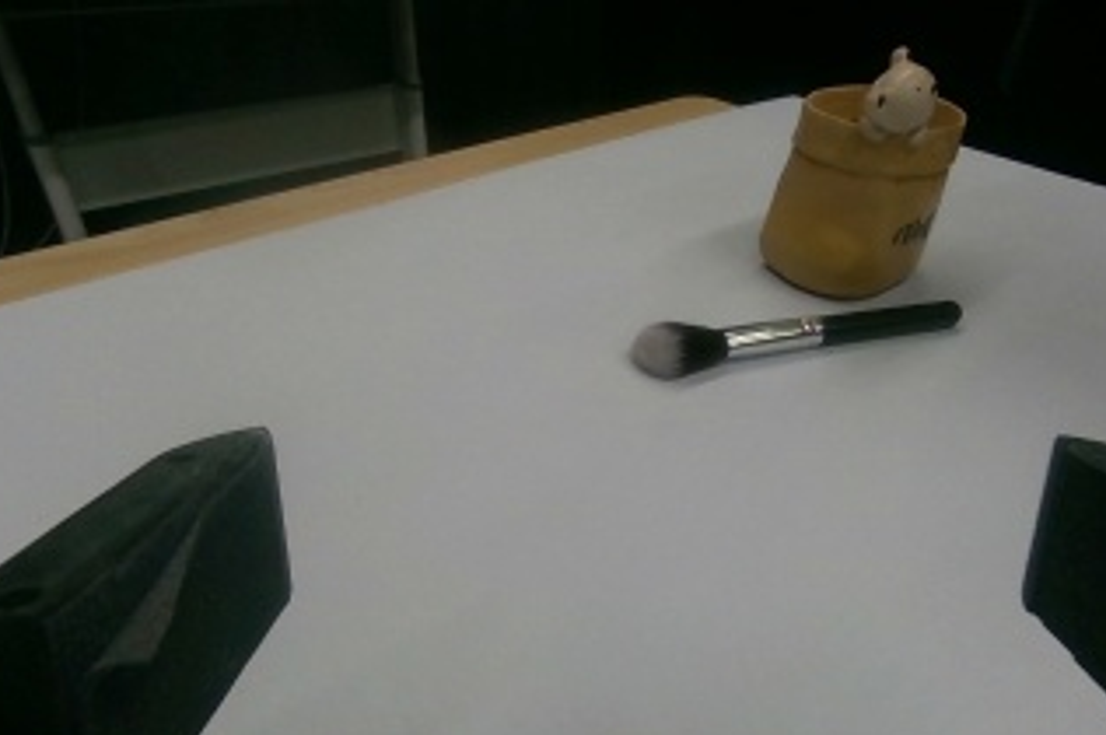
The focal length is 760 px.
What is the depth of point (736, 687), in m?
0.20
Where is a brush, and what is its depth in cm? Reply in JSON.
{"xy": [677, 348], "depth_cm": 29.6}
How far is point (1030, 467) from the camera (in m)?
0.27
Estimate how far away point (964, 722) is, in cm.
19.0
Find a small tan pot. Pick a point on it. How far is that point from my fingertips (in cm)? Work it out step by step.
Where the fingertips would meet: at (643, 471), depth ≈ 11.4 cm
Small tan pot: at (859, 194), depth ≈ 32.8 cm
Forward = object depth − fingertip depth = 32.8 − 11.4 = 21.4 cm
Right of the fingertips ≈ 11.2 cm
Down from the fingertips ≈ -10.6 cm
Straight-line distance = √(forward² + right² + down²) = √(21.4² + 11.2² + (-10.6)²) = 26.4 cm
